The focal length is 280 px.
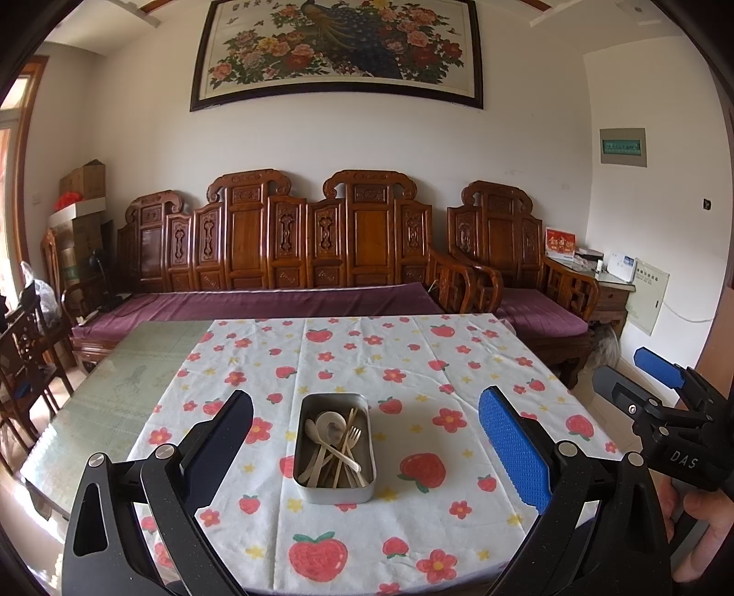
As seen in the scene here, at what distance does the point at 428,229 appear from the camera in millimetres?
1526

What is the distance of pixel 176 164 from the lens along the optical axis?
1288mm

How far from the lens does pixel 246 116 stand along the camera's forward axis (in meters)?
1.240

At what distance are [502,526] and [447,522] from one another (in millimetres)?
90

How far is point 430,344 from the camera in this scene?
79.6cm

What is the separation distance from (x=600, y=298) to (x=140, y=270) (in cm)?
288.1

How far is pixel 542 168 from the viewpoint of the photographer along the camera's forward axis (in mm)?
1472

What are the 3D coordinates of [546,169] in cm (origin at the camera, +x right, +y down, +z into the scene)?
(123.8, -98.2, 147.5)

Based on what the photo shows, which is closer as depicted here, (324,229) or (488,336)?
(488,336)

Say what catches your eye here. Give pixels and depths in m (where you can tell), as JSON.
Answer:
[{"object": "strawberry-print tablecloth", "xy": [412, 366], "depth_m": 0.696}, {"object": "glass-topped table", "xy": [119, 390]}, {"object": "small metal tin", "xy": [334, 449], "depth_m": 0.427}, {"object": "armchair", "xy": [528, 294], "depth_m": 1.472}]

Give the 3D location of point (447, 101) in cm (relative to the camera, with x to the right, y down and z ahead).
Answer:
(48.1, -125.0, 127.7)

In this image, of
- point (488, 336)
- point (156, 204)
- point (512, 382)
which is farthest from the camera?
point (156, 204)

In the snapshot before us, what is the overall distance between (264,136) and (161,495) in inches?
68.03

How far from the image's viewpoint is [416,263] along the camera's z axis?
1559mm

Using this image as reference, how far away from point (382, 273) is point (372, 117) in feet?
3.014

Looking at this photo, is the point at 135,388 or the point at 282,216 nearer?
the point at 135,388

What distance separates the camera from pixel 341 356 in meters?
0.731

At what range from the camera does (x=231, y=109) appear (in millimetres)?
1207
